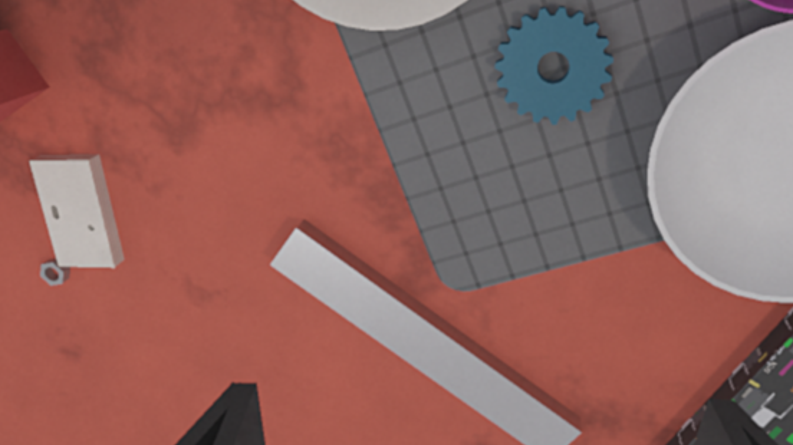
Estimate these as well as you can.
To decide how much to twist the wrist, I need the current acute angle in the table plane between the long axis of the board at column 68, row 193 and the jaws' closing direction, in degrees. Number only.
85
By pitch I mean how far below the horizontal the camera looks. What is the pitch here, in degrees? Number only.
64
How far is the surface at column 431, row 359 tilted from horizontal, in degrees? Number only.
0
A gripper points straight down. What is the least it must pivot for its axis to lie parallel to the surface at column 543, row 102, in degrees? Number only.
90
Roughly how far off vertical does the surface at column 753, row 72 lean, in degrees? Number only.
56
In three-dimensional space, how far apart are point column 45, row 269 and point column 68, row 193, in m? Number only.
0.066
